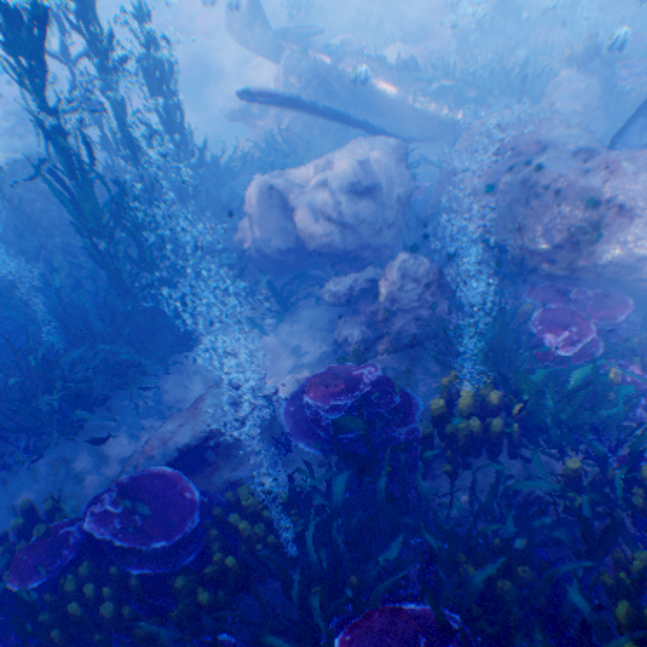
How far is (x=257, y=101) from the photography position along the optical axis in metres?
12.1

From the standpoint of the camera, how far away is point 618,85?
48.8 ft

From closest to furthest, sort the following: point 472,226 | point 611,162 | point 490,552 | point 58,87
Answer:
1. point 490,552
2. point 611,162
3. point 472,226
4. point 58,87

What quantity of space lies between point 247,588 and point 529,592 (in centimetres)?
290

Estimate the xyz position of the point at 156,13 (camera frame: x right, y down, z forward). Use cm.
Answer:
(-727, -1347, 2661)

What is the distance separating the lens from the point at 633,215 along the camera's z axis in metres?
7.80

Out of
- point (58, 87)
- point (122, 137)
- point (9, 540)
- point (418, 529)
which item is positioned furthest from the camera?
point (58, 87)

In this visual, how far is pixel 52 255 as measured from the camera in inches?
441

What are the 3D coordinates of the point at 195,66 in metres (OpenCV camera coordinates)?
(-5.44, -10.80, 25.53)

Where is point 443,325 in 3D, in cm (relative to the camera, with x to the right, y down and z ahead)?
(171, 7, 787)

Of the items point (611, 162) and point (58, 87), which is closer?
point (611, 162)

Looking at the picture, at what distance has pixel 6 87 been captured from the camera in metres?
25.2

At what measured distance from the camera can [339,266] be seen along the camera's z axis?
34.5 ft

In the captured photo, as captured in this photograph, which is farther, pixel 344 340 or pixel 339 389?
pixel 344 340

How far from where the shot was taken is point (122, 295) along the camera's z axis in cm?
891

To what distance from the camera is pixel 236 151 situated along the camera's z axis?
1572 centimetres

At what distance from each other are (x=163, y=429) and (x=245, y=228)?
5.47 meters

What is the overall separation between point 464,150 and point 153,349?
6993 millimetres

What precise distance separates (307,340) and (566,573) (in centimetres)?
608

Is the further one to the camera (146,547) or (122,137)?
(122,137)

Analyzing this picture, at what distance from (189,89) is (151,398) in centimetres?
2069

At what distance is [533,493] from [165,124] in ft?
30.5

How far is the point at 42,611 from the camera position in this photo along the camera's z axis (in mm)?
5349
